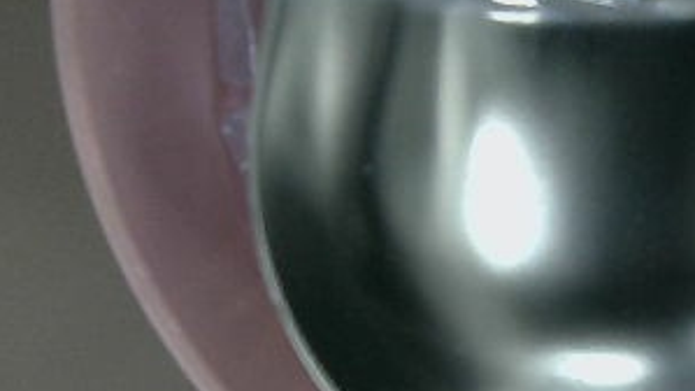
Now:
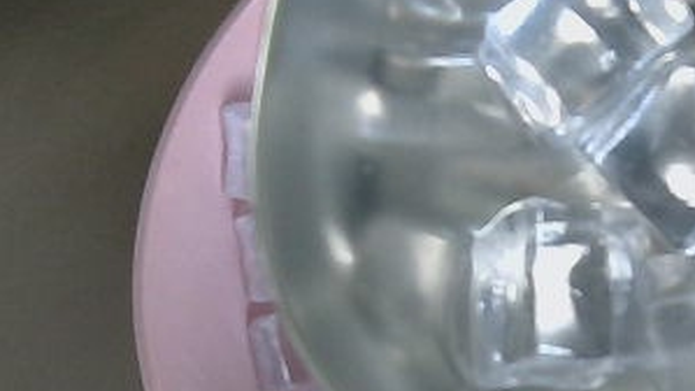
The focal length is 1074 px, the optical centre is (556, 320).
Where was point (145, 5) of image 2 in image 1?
out of view
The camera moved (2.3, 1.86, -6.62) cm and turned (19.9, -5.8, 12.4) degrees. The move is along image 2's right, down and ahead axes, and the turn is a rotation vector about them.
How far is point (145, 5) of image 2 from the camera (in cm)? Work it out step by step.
Same point in image 1: out of view, so can't triangulate
Depth ≈ 37.7 cm
